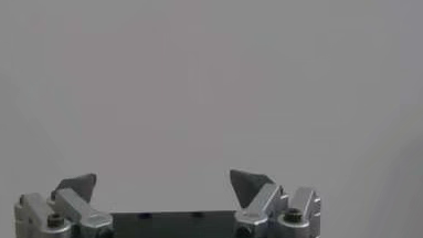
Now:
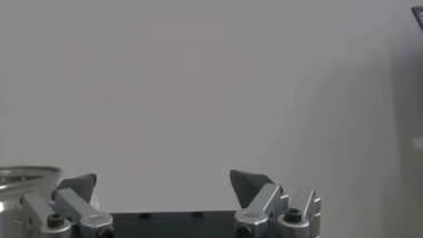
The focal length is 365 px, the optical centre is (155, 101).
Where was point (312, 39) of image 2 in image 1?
[382, 103]
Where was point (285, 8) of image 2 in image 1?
[349, 69]
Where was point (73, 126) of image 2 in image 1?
[118, 198]
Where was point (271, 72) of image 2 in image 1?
[335, 141]
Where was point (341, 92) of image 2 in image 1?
[422, 164]
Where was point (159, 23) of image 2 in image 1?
[209, 89]
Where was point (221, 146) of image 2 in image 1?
hidden
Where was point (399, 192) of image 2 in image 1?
out of view
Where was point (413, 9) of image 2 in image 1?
out of view
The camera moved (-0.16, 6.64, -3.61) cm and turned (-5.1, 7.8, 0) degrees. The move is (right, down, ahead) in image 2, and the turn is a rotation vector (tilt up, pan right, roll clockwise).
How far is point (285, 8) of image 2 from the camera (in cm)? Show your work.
In image 1: (349, 69)
Lens distortion: small
Corrected for the turn = (349, 69) rotated by (5.1, -7.8, 0) degrees = (291, 39)
Parallax in y = 39 − 8 = 31 px
Pixels from centre = 39 − 101 = -62 px
Depth = (focal length × move down − pixels from centre × move ahead) / parallax = (365 × 6.64 − (-62) × (-3.61)) / 31 = (2423.6 − 223.82) / 31 = 2199.78 / 31 = 71.0 cm
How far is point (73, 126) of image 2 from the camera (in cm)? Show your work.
In image 1: (118, 198)
Lens distortion: small
Corrected for the turn = (118, 198) rotated by (5.1, -7.8, 0) degrees = (68, 166)
Parallax in y = 166 − 126 = 40 px
Pixels from centre = 166 − 101 = 65 px
Depth = (focal length × move down − pixels from centre × move ahead) / parallax = (365 × 6.64 − 65 × (-3.61)) / 40 = (2423.6 − (-234.65)) / 40 = 2658.25 / 40 = 66.5 cm
